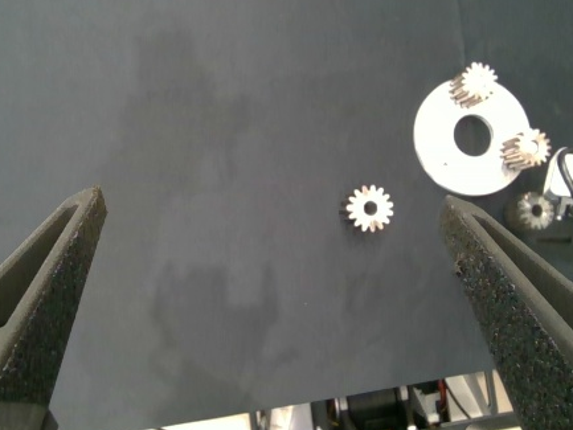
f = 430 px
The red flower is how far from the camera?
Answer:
no red flower in view
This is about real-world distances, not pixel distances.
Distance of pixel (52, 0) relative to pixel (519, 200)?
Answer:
roughly 57.8 centimetres
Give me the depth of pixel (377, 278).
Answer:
roughly 50.1 centimetres
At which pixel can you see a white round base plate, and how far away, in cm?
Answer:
(446, 154), 52.6 centimetres
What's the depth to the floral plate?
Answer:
not found
